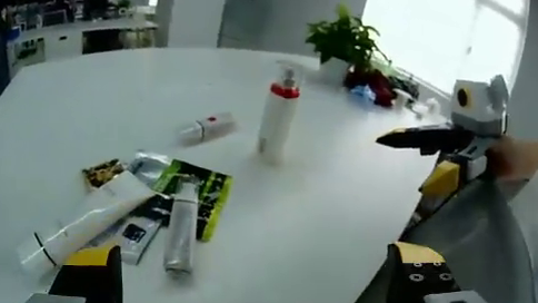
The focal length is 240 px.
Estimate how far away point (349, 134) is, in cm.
57.3
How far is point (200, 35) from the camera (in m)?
2.652
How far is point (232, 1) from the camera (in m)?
3.105
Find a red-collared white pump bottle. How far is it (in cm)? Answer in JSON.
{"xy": [282, 100], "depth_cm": 33.0}
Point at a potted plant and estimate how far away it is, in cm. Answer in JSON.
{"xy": [344, 42], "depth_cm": 88.6}
